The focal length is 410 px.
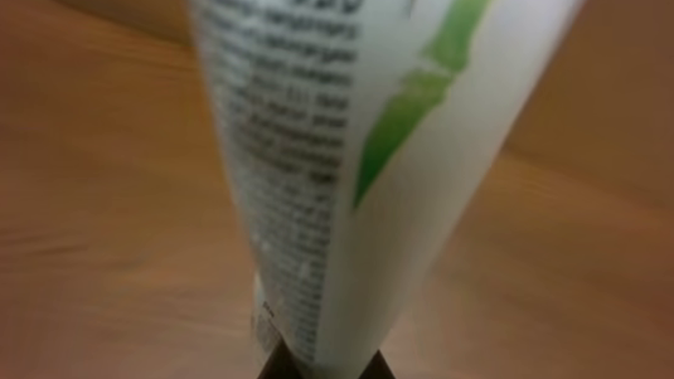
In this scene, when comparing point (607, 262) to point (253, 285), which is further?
point (607, 262)

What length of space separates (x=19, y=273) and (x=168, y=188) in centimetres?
15.1

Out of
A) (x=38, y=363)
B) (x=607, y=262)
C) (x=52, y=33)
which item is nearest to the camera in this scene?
(x=38, y=363)

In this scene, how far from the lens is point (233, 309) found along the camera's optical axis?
369 millimetres

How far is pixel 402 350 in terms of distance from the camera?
36.9 centimetres

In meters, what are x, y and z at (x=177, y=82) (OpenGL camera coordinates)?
(-0.185, 0.124, -0.466)

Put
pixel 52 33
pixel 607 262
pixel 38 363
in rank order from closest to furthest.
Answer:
1. pixel 38 363
2. pixel 607 262
3. pixel 52 33

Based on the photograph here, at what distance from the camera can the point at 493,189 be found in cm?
44.6

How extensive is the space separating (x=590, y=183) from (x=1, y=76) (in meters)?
0.673

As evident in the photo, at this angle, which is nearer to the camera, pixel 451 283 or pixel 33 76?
pixel 451 283

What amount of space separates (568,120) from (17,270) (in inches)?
21.99

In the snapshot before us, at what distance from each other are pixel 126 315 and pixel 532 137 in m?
0.454

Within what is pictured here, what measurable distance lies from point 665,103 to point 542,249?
0.563 feet

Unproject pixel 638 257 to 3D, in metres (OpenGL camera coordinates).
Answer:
(0.313, -0.071, -0.429)

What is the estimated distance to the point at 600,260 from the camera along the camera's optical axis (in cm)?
42.4

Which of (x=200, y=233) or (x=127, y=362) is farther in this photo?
(x=200, y=233)

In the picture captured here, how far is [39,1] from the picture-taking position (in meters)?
0.498

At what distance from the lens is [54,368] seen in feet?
1.100

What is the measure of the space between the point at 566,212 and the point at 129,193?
1.504ft

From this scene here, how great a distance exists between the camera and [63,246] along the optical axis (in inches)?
14.86

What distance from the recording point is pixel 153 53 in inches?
18.89

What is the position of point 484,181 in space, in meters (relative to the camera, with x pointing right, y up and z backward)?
(0.159, 0.008, -0.446)

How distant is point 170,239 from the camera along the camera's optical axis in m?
0.390
